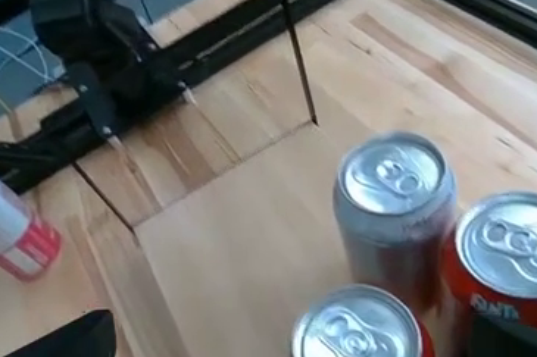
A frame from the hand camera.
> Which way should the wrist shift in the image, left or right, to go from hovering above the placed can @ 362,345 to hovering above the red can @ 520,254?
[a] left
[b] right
b
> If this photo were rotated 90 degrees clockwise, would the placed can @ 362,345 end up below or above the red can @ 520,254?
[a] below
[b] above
b
